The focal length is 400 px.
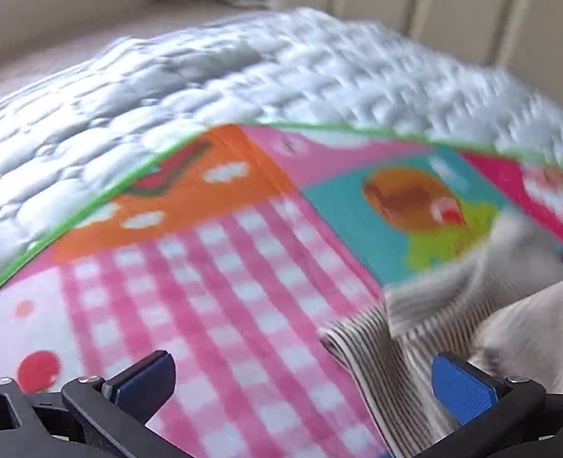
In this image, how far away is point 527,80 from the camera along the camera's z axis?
611 mm

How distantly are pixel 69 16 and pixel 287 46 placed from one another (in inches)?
41.01

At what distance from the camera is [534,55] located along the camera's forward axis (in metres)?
0.579

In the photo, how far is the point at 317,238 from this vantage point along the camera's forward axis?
281mm

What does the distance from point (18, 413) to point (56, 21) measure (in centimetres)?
148.0

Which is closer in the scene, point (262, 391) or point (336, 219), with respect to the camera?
point (262, 391)

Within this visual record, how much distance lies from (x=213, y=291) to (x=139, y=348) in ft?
0.199

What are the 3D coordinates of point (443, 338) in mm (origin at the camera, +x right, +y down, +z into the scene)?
(75, 50, 171)

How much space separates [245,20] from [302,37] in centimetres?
16.7

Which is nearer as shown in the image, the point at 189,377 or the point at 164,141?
the point at 189,377

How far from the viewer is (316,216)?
0.975 feet

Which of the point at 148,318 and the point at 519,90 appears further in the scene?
the point at 519,90

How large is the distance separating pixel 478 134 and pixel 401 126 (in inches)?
4.23

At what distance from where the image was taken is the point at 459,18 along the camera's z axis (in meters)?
0.639

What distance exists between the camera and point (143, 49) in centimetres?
52.2

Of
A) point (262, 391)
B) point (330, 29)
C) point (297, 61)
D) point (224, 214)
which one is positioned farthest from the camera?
point (330, 29)

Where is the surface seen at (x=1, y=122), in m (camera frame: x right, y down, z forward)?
(-0.358, -0.142, 0.411)

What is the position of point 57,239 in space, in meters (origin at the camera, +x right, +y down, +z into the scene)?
(-0.163, 0.005, 0.260)

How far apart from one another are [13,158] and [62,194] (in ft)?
0.370

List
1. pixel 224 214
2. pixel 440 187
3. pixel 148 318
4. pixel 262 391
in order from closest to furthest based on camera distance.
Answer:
pixel 262 391 → pixel 148 318 → pixel 224 214 → pixel 440 187

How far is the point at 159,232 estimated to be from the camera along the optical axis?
0.275 meters

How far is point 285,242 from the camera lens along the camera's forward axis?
0.277m

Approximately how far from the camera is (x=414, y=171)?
1.150 ft
